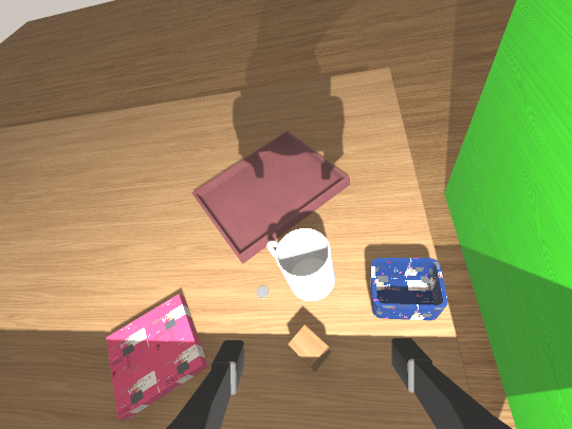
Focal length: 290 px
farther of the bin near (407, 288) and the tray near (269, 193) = the tray
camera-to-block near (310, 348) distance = 397 millimetres
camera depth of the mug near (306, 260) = 528 millimetres
